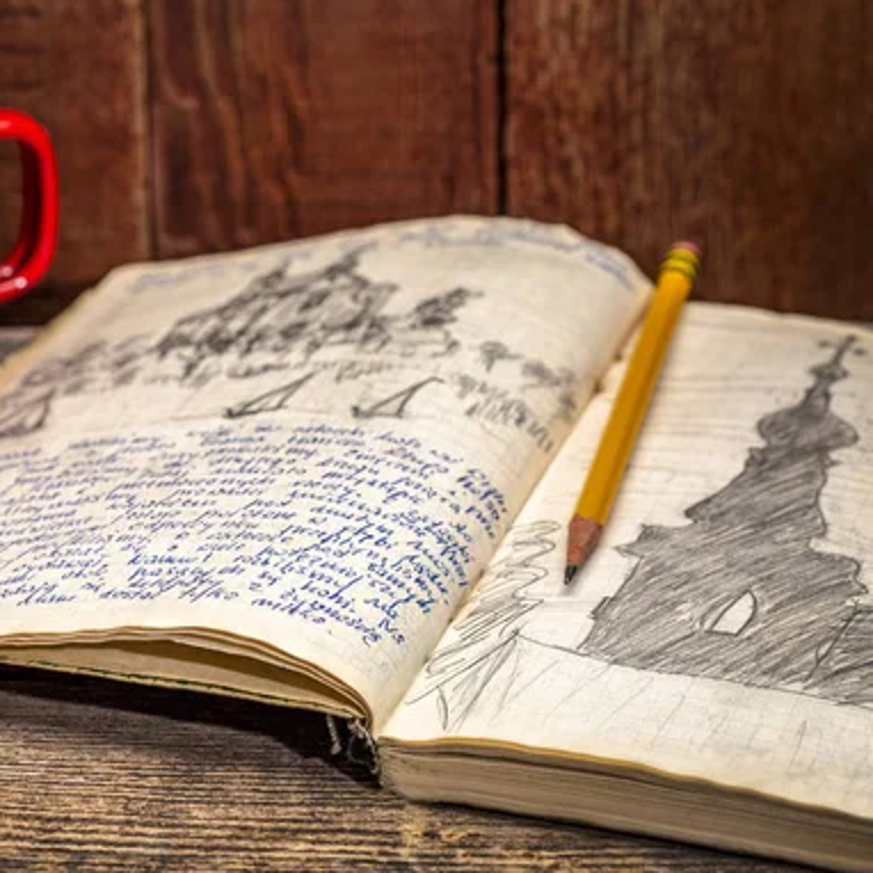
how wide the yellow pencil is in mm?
6 millimeters

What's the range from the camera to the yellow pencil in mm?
584 millimeters

